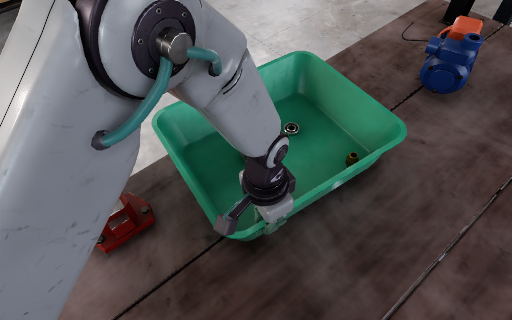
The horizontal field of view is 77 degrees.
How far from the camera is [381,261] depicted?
2.048ft

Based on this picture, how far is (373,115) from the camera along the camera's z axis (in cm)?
73.4

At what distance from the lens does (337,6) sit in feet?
9.026

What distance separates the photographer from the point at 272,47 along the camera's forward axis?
242.4cm

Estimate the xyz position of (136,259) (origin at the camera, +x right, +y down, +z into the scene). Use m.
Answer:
(-0.239, 0.199, 0.644)

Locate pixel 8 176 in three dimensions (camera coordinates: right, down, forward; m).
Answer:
(-0.107, 0.007, 0.139)

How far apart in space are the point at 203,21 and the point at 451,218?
27.26 inches

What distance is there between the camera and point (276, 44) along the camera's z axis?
2.446m

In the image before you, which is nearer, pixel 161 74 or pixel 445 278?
pixel 161 74

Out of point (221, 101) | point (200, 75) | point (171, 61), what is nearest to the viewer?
point (171, 61)

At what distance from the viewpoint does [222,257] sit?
2.100ft

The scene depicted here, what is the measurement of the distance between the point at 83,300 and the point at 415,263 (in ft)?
2.077

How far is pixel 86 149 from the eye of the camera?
0.528 feet

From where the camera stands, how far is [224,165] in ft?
2.534

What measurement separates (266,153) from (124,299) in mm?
438

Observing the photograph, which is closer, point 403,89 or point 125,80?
point 125,80

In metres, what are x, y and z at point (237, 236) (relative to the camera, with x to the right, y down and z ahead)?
(-0.031, 0.129, 0.543)

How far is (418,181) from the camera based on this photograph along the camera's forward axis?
0.731 metres

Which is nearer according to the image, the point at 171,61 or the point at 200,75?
the point at 171,61

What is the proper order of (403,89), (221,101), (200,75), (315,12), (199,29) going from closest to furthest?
(199,29)
(200,75)
(221,101)
(403,89)
(315,12)

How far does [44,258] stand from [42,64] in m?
0.104

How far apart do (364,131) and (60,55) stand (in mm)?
724

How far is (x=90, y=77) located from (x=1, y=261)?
98mm
